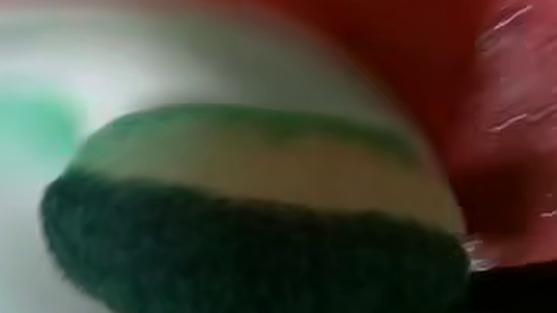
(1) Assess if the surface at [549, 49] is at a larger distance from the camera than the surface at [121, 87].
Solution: yes
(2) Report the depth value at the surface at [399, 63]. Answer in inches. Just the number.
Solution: 5.0
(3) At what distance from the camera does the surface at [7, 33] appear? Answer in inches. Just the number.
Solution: 3.4
